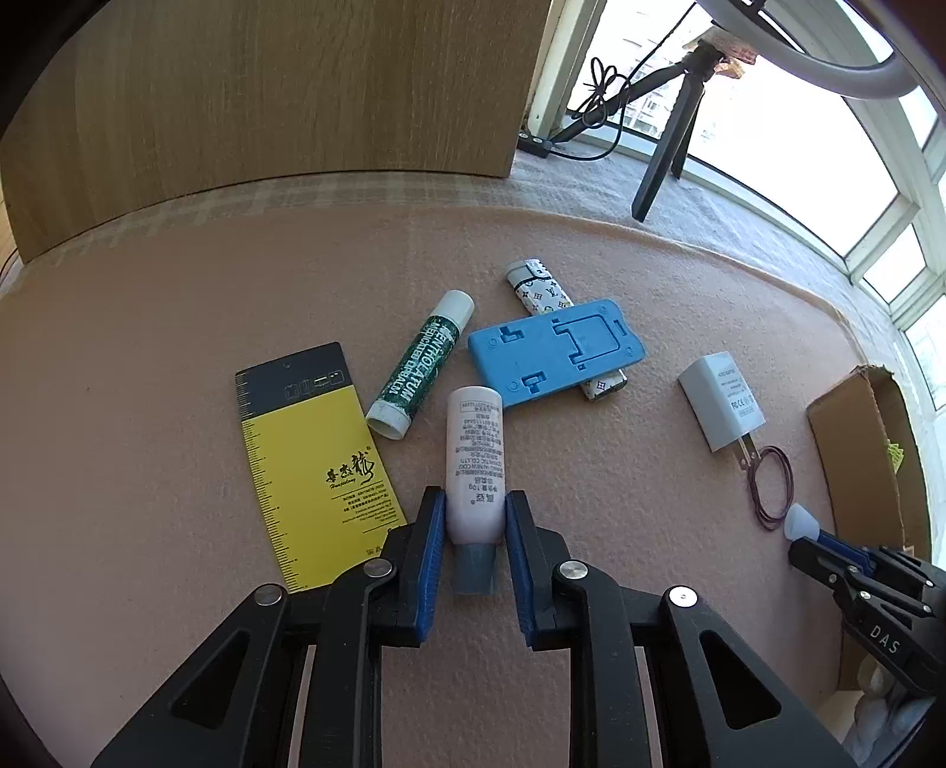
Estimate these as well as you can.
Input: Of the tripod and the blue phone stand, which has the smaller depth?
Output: the blue phone stand
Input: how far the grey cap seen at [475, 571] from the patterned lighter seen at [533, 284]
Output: 13.5 cm
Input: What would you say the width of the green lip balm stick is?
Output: 1.5 cm
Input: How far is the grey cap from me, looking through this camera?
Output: 10.8 cm
